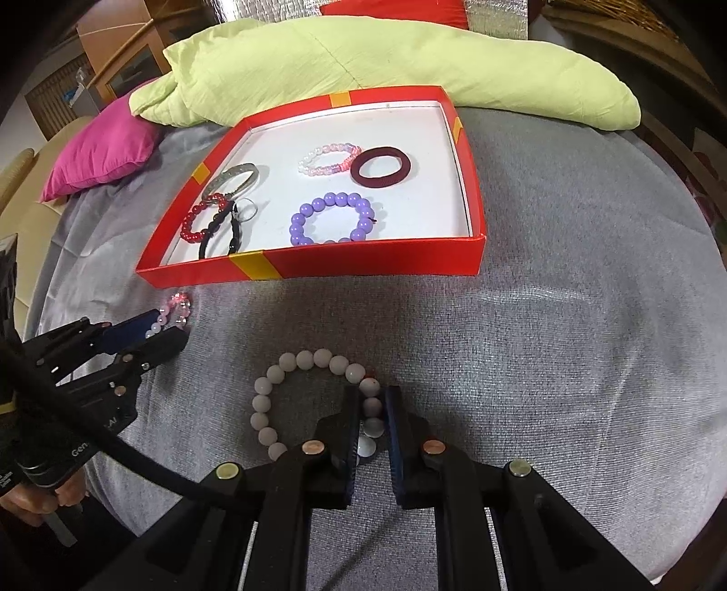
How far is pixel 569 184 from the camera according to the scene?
0.18m

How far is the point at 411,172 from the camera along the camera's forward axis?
19.4 centimetres

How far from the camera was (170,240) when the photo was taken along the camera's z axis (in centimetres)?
21.4

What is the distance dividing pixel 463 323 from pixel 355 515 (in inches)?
4.27

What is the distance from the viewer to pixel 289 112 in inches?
11.11

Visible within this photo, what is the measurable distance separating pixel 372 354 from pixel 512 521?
0.10 metres

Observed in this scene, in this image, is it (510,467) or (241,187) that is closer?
(510,467)

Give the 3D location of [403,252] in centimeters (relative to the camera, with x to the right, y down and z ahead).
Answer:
(1.8, -3.4, 13.7)

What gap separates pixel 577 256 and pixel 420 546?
0.638 feet

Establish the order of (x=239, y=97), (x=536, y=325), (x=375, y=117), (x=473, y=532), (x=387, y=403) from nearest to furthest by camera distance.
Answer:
(x=473, y=532) → (x=387, y=403) → (x=536, y=325) → (x=375, y=117) → (x=239, y=97)

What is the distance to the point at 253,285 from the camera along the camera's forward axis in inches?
6.84

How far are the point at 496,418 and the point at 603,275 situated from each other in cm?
12.5

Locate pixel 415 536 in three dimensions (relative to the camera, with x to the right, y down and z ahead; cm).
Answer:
(2.1, 9.8, 9.8)

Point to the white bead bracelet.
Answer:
(291, 400)

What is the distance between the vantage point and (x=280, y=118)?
290mm

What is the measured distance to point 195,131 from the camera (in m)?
0.36

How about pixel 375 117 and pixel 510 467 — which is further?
pixel 375 117

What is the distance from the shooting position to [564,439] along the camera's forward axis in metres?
0.10
